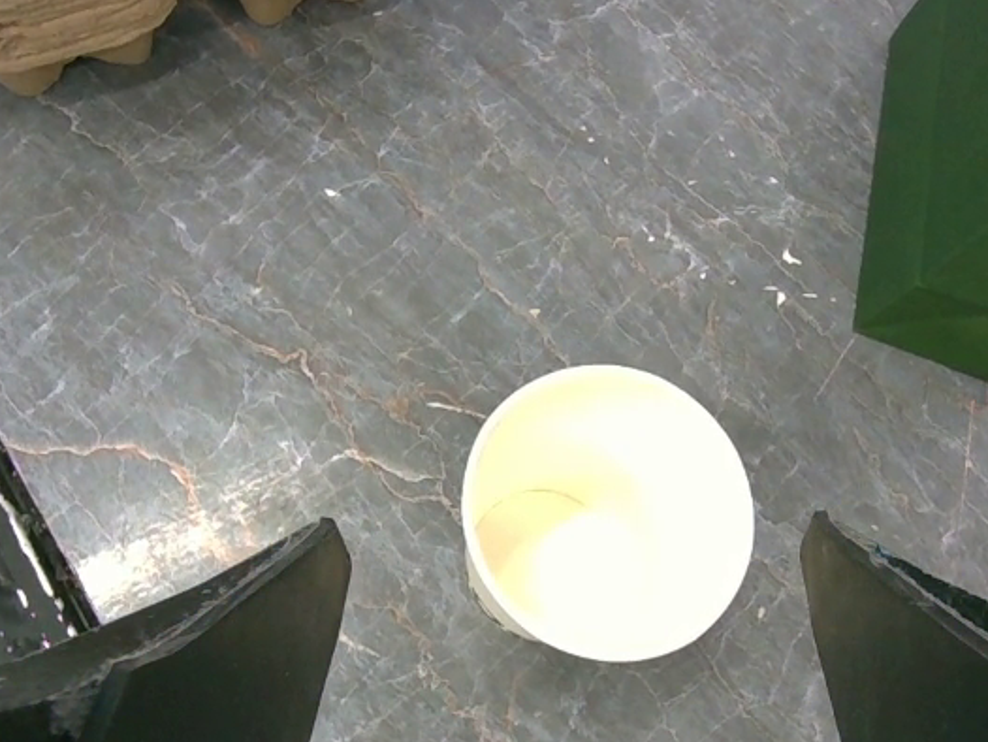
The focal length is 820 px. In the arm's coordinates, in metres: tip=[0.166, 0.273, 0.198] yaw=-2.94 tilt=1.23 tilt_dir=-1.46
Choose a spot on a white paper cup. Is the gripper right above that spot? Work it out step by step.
White paper cup: at (605, 473)
Where the gripper would land: (500, 603)
Offset right in the picture: about 0.048 m
Offset up in the picture: about 0.061 m
Picture right, in the arm's axes = (cos(yaw), sin(yaw)) = (cos(-2.94), sin(-2.94)) = (-0.980, -0.200)
Picture up, in the arm's axes = (-sin(yaw), cos(yaw)) = (0.200, -0.980)
Move = offset right * picture right + offset up * picture up = 0.048 * (-0.980, -0.200) + 0.061 * (0.200, -0.980) = (-0.035, -0.069) m
New position = tip + move = (0.166, 0.273) + (-0.035, -0.069) = (0.131, 0.204) m
Distance to move = sqrt((-0.035)^2 + (-0.069)^2) = 0.077 m
Lined up (within 0.02 m)? 0.077 >= 0.02, so no
